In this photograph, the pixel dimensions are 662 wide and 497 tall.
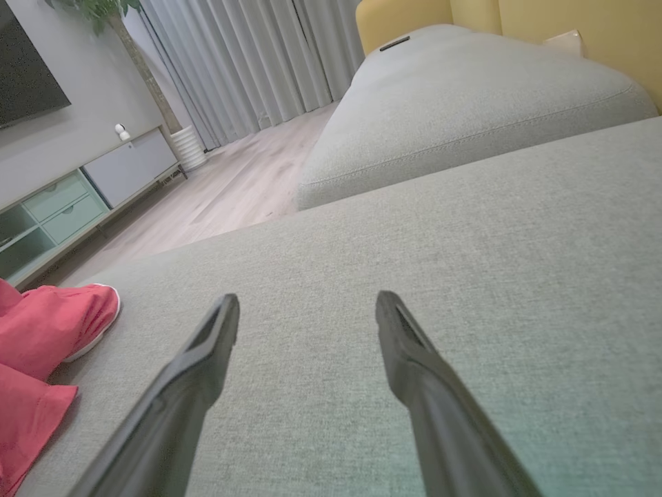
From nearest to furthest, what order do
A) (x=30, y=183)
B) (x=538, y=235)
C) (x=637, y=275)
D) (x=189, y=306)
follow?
1. (x=637, y=275)
2. (x=538, y=235)
3. (x=189, y=306)
4. (x=30, y=183)

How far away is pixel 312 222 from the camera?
35.4 cm

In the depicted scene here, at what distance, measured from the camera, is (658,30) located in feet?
1.617

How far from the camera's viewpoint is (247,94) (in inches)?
143.91

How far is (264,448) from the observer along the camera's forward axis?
5.96 inches

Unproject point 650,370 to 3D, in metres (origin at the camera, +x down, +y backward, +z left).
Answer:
(0.045, -0.129, -0.119)

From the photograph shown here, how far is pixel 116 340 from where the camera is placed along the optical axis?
0.282 m

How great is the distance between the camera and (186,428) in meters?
0.064

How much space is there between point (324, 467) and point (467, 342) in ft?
0.282

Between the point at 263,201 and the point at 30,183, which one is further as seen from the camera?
the point at 30,183

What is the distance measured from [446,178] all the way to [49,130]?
2.947m

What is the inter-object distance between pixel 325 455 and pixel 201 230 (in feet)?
5.562

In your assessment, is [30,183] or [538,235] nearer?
[538,235]

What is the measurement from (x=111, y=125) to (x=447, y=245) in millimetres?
3373

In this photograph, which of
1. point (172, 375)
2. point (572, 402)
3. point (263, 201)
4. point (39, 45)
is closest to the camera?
point (172, 375)

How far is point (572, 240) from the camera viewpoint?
7.79 inches

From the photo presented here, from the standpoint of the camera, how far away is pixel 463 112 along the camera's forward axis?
56.9 centimetres

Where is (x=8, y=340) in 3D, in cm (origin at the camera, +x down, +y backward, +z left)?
(6.8, -22.5, 24.1)

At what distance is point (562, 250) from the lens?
0.635ft

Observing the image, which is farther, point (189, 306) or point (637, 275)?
point (189, 306)

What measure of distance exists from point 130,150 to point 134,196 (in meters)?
0.355

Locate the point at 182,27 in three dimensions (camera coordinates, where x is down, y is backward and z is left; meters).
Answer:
(-2.186, -3.390, 1.475)

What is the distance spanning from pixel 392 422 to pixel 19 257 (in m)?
2.350
